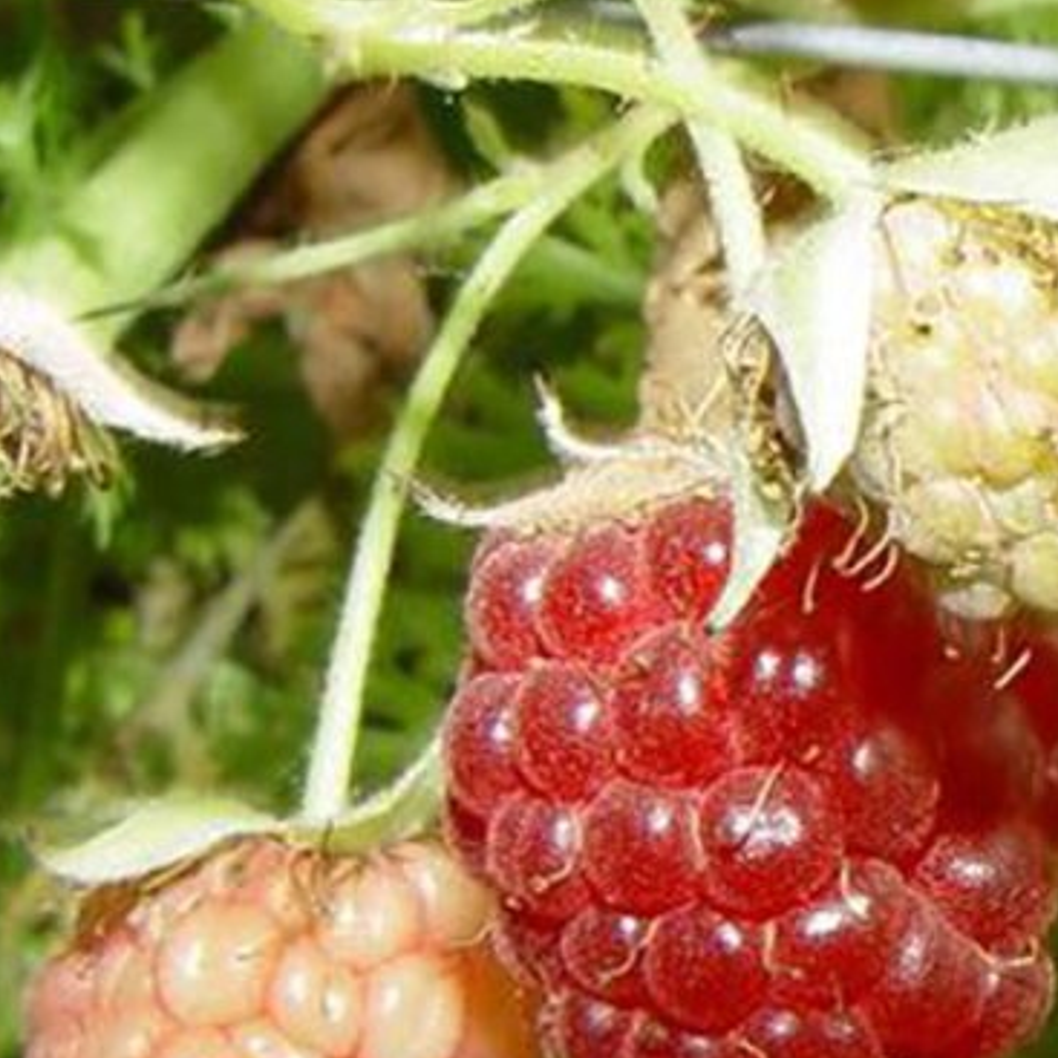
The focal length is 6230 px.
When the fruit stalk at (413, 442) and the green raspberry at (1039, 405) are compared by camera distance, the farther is the fruit stalk.
